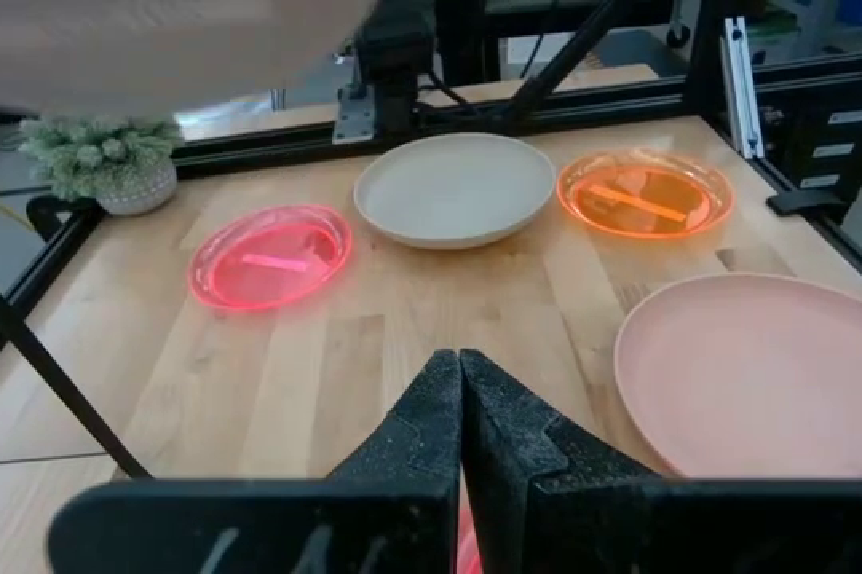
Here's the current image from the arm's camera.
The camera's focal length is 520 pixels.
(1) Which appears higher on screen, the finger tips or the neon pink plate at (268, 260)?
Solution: the neon pink plate at (268, 260)
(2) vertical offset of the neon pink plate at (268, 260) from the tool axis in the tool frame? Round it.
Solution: 8 cm down
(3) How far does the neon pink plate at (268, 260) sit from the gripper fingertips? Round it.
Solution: 41 cm
